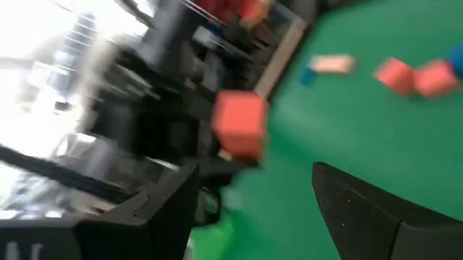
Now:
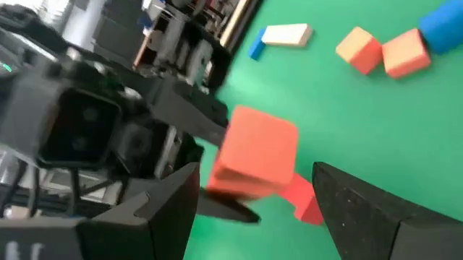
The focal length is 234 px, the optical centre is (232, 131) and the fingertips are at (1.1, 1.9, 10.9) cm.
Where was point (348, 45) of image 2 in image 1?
[385, 72]
